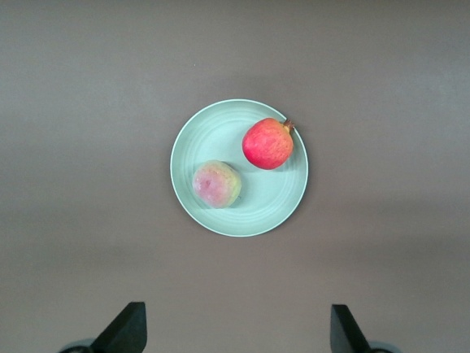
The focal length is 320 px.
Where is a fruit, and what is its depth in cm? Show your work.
Pixel: (267, 142)
Edges: (242, 143), (293, 143)
Apparent size = 293 - 242 = 51 px
Physical size ≈ 7.6 cm
Distance = focal length × physical size / apparent size = 320 × 7.6 / 51 = 47.7 cm
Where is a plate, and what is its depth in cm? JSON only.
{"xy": [267, 199], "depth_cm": 54.2}
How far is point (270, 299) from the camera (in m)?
0.578
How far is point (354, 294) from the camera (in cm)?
57.0
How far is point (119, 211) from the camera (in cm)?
55.9
